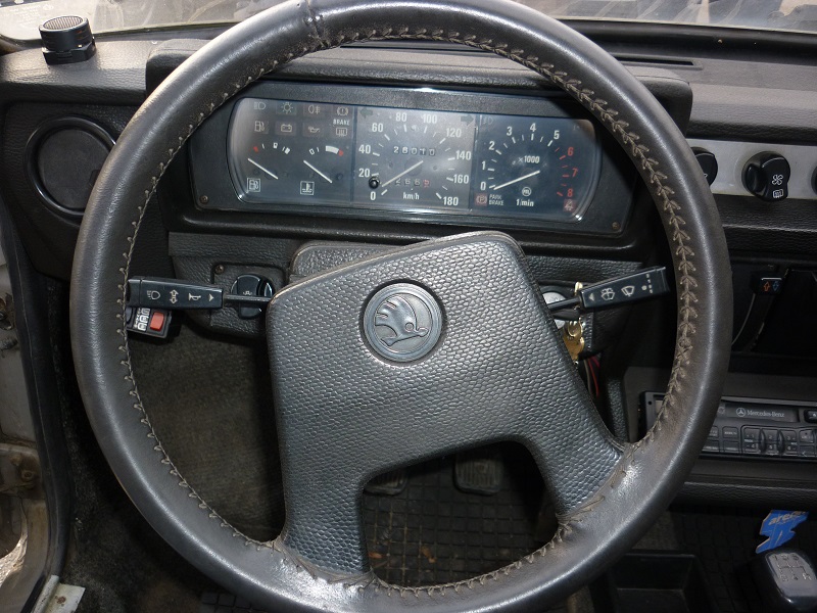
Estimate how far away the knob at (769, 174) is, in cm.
63.0
